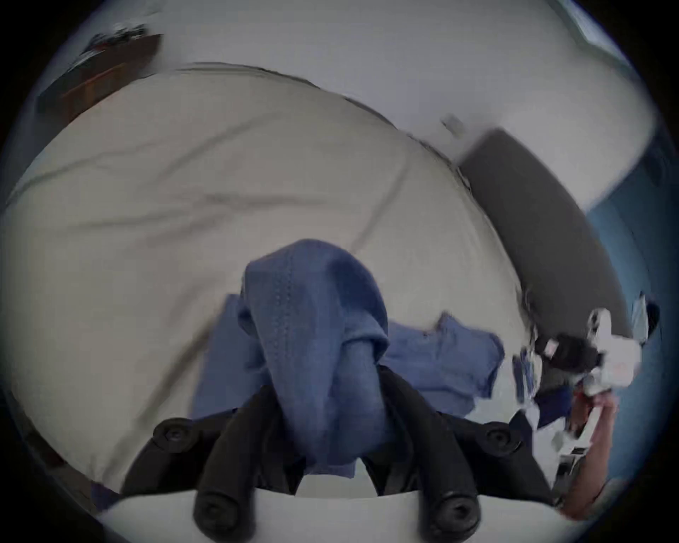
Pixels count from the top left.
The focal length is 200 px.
How much further from the lens than the surface at (239, 367) is the surface at (413, 300)?
1. 49mm
2. 88mm
3. 158mm
3
For this image, determine the depth of the surface at (342, 233).
1. 611mm
2. 2582mm
3. 1256mm
4. 297mm
4
At what distance from the camera does the surface at (388, 159) appear?
1. 1170mm
2. 563mm
2
the depth at the surface at (456, 126)?
1. 953mm
2. 461mm
3. 1970mm
4. 4073mm
1
Distance, the surface at (207, 139) to the surface at (388, 159)?
1. 348mm
2. 510mm
2
What distance is there between the surface at (342, 233) and the surface at (239, 367)?
1. 344mm
2. 225mm
2
What is the depth value of the surface at (249, 238)?
1. 221mm
2. 481mm
3. 326mm
1
